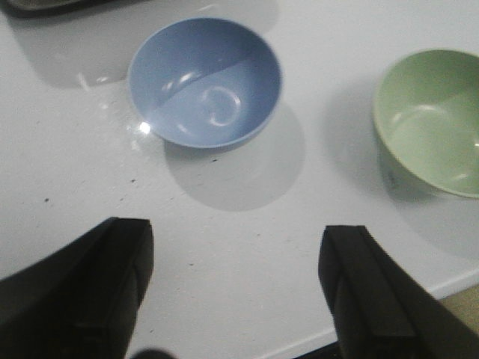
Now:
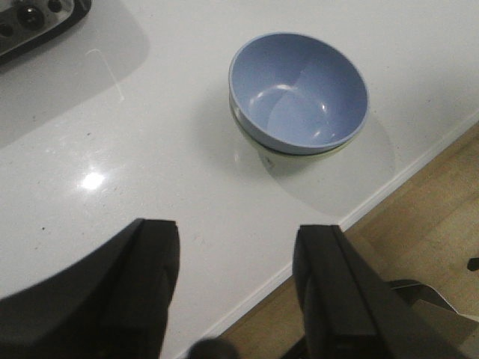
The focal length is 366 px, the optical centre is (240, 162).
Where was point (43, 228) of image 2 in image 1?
[135, 180]
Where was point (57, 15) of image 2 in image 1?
out of view
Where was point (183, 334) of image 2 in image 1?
[256, 342]
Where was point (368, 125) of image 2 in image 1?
out of view
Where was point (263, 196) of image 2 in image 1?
[376, 217]
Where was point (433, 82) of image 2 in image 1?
out of view
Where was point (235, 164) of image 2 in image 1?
[352, 171]
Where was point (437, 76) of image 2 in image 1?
out of view
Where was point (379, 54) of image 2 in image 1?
out of view
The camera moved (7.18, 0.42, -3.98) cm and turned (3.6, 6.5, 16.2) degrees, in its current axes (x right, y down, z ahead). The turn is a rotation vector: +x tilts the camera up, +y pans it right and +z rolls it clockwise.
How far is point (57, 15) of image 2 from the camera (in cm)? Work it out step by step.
Same point in image 1: out of view, so can't triangulate
Depth ≈ 44.0 cm
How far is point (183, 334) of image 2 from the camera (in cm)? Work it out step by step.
Same point in image 1: (256, 342)
Lens distortion: small
With the camera's turn undone = (256, 342) rotated by (-3.6, -6.5, -16.2) degrees = (269, 364)
Disparity in x = 269 − 183 = 86 px
Pixels from centre = 269 − 240 = 29 px
Depth = (focal length × move right − pixels from centre × move ahead) / disparity = (366 × 7.18 − 29 × (-3.98)) / 86 = (2627.88 − (-115.42)) / 86 = 2743.3 / 86 = 31.9 cm
